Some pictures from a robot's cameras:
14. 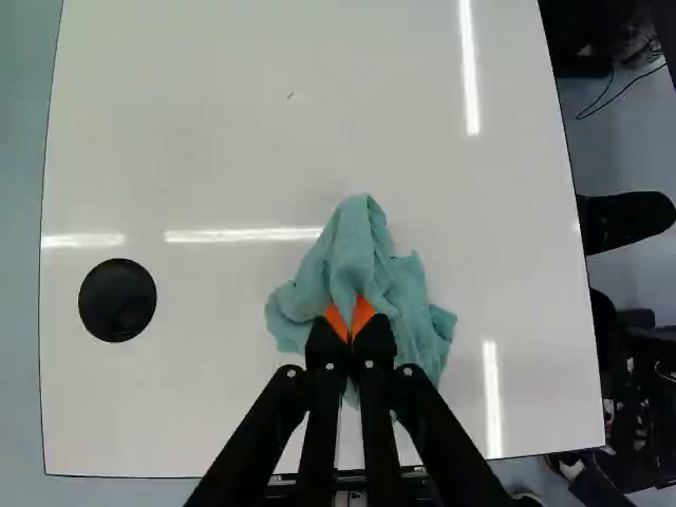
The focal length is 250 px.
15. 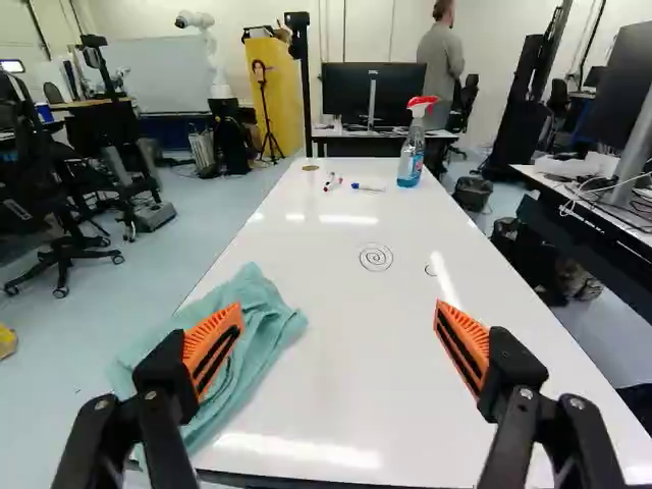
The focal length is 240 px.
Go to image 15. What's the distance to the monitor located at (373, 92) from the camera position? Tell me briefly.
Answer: Roughly 70.0 inches from the viewpoint.
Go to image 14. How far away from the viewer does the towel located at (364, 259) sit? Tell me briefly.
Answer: About 7.5 inches from the camera.
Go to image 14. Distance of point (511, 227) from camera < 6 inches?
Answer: No.
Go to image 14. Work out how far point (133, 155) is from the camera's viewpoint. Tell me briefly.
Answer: Looks like 10.7 inches.
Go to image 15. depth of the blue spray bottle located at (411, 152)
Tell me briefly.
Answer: About 31.2 inches from the camera.
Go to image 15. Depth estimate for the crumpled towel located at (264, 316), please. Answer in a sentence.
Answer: The camera is 12.9 inches from the crumpled towel located at (264, 316).
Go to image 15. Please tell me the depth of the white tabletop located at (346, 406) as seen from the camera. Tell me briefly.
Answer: Somewhere near 10.2 inches.
